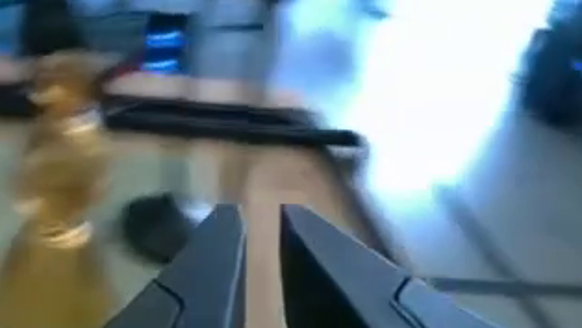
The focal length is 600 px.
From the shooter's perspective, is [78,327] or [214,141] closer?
[78,327]

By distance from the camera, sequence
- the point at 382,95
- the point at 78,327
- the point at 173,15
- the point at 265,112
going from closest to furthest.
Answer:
the point at 78,327, the point at 265,112, the point at 173,15, the point at 382,95

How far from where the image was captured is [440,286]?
2.096m

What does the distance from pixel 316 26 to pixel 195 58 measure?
1.938 m

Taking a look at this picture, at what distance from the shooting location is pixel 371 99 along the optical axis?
3360mm

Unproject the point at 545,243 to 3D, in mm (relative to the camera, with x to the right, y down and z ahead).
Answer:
(988, 309, 2518)

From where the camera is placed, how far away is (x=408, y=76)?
3.821 metres

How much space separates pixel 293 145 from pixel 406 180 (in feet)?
6.228

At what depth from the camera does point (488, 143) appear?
324.5 cm

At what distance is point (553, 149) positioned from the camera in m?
3.371

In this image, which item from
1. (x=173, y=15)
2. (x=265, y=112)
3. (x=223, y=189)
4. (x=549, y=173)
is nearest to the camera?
(x=223, y=189)

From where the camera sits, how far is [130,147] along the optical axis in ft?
2.388

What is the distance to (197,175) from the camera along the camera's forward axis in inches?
28.10

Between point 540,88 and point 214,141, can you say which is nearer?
point 214,141

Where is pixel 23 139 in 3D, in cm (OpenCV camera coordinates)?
(-31.8, -2.8, 68.5)

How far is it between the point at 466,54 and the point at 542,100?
3.380 feet

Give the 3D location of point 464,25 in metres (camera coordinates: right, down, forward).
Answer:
(1.280, -1.047, 4.666)

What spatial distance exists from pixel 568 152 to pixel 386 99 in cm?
97.6

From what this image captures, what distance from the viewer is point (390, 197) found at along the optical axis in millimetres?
2524

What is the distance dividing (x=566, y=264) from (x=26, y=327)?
243.6 centimetres

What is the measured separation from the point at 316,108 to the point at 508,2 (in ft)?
13.433

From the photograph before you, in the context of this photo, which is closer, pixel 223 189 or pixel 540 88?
pixel 223 189

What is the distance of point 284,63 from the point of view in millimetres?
3484
